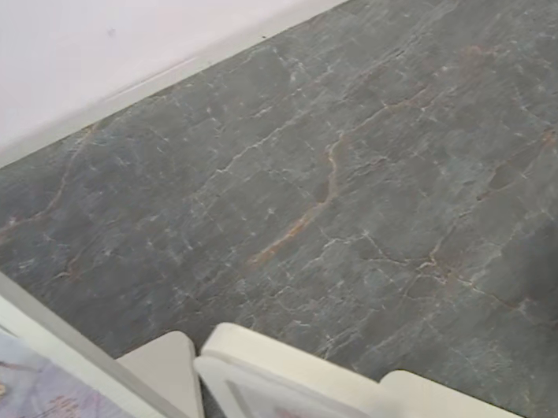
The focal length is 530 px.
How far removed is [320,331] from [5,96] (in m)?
0.350

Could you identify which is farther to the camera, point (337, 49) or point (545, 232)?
point (337, 49)

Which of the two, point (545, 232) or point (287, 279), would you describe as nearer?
point (545, 232)

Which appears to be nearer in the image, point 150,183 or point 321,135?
point 321,135

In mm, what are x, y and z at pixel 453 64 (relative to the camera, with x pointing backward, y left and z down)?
(-427, -146, -111)

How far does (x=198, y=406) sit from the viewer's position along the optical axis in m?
0.356

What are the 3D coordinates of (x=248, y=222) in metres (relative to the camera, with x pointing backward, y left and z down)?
(-0.423, 0.020, 0.011)

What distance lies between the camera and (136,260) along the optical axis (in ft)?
1.452

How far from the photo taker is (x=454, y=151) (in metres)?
0.391

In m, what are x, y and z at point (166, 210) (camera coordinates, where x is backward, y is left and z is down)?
(-0.455, 0.087, 0.003)

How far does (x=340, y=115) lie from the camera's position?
0.441 m

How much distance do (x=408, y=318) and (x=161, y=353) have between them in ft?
0.578

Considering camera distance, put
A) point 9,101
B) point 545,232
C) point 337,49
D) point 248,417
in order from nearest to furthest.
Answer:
point 248,417 < point 545,232 < point 337,49 < point 9,101

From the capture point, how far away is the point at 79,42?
500mm

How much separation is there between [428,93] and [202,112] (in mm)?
197

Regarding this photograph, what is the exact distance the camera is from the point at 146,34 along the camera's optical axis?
50.8 cm

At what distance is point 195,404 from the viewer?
35.6 centimetres

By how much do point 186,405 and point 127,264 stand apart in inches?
5.10

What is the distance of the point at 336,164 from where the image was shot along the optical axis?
0.420 meters

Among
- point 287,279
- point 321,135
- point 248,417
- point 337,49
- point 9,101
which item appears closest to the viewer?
point 248,417

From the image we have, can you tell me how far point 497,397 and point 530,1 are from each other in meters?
0.310

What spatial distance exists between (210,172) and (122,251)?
0.091m

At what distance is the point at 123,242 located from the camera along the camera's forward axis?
0.454m
